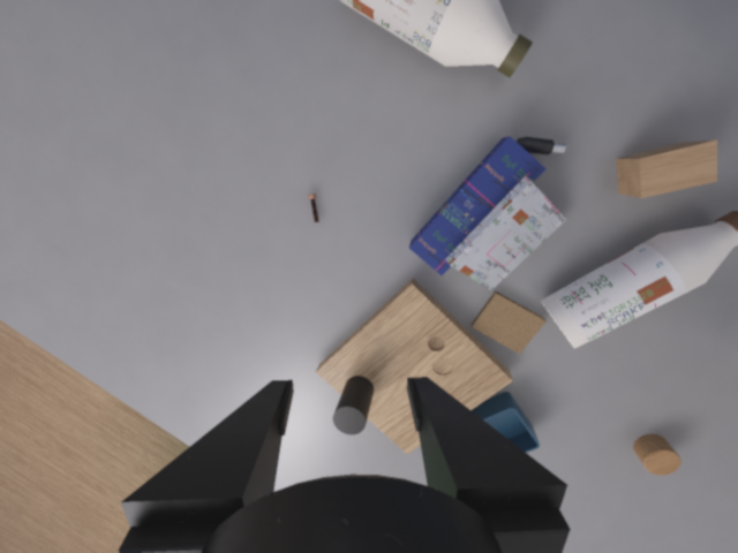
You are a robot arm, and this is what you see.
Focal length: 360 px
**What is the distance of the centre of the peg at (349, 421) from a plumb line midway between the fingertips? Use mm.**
197mm

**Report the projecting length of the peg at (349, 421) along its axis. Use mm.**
60mm

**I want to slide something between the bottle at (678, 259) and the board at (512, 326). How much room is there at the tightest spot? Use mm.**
7mm

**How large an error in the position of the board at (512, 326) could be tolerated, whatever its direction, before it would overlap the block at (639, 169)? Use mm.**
146mm

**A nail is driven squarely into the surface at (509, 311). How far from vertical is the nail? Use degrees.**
0°

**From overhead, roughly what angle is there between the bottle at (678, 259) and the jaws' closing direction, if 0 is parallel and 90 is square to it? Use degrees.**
39°

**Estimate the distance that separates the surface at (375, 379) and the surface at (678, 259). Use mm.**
329mm

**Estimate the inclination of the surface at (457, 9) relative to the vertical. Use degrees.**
85°

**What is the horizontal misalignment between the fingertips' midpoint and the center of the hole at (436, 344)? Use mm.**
127mm

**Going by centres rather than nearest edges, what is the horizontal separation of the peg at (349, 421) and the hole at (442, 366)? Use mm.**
109mm

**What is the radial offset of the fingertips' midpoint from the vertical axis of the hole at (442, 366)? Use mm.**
157mm

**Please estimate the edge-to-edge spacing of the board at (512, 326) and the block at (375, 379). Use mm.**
8mm

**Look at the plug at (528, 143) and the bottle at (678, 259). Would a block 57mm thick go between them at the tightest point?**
Yes

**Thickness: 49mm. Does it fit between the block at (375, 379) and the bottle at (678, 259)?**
Yes

